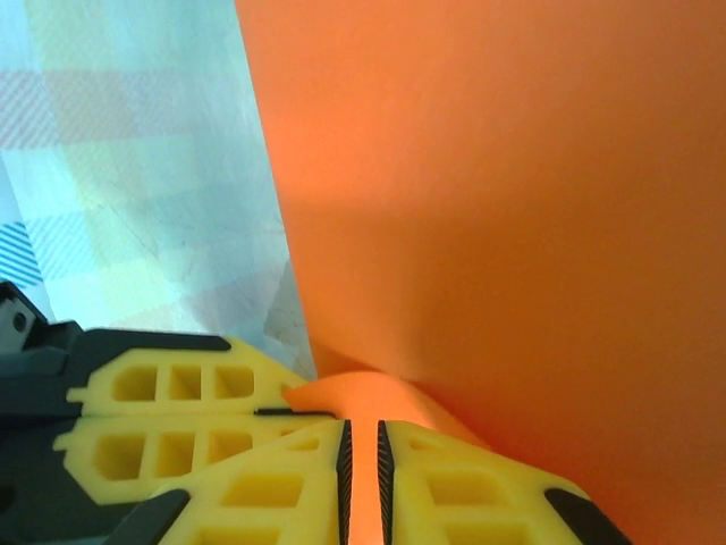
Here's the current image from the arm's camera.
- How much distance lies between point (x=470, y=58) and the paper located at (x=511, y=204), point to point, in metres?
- 0.02 m
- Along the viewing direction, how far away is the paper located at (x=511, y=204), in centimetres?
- 7 cm
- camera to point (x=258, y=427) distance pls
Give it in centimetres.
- 11 cm
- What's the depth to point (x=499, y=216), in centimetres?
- 7 cm
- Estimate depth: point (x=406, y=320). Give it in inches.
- 4 in
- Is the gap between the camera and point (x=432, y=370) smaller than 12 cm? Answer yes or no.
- yes
